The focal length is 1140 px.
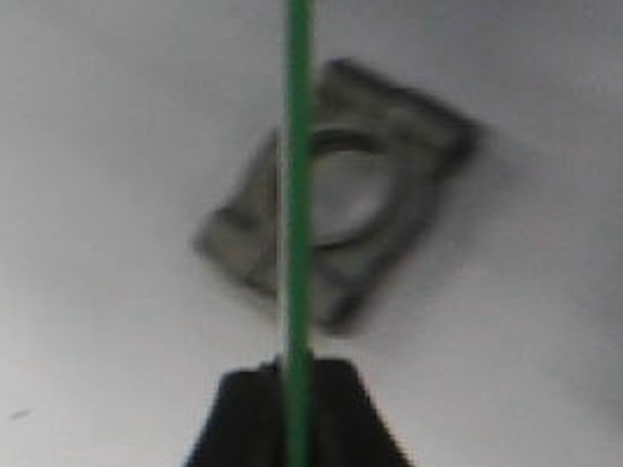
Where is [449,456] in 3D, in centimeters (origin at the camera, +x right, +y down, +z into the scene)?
(2.7, 4.4, 23.1)

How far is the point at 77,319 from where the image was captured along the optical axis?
10.45 inches

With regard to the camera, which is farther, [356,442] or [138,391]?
[138,391]

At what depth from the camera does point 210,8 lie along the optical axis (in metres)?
0.284

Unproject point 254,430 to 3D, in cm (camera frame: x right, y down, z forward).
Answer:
(-0.5, 1.7, 9.8)

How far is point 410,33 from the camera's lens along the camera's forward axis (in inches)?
10.40

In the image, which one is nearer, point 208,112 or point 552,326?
point 552,326

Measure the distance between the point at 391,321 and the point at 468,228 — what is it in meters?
0.026

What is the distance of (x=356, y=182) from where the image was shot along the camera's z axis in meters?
0.252

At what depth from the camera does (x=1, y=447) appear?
0.260 meters

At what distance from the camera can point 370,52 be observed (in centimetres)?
26.6

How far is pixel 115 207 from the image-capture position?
27.2cm

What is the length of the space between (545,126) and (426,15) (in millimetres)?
40

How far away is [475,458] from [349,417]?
135 millimetres

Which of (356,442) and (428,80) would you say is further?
(428,80)

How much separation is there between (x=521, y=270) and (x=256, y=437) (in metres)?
0.149

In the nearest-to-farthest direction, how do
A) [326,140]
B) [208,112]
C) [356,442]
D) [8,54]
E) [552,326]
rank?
[356,442] → [552,326] → [326,140] → [208,112] → [8,54]

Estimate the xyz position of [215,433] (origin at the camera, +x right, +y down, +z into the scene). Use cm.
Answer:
(-0.8, 1.7, 9.9)

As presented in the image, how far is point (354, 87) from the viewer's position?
0.253m

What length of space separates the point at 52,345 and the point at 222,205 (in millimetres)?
51

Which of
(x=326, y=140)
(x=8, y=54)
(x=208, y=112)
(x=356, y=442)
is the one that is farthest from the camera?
(x=8, y=54)

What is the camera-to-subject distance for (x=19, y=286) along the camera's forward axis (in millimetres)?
273

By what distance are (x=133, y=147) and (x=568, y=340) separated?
0.369 ft
